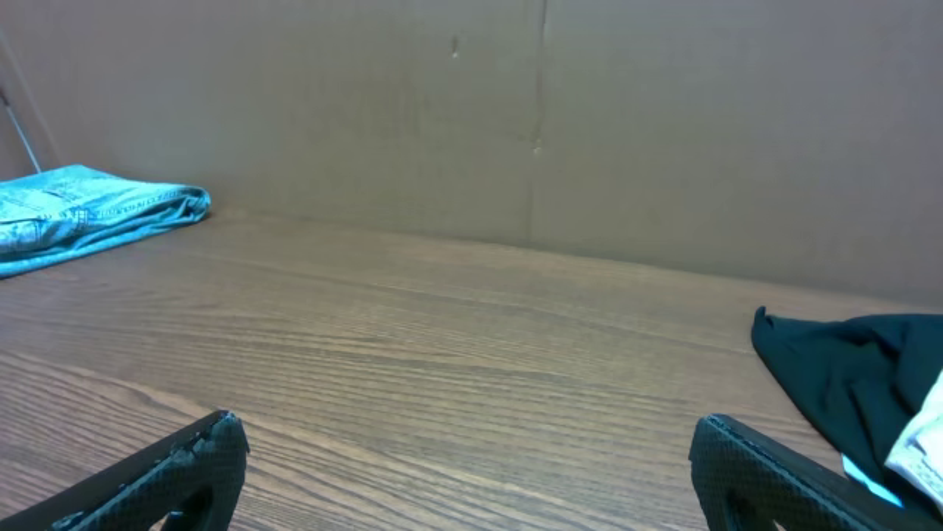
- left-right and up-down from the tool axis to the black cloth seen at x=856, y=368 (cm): 32.3 to the right, 17.1 down
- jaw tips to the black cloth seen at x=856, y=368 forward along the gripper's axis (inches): 10.0
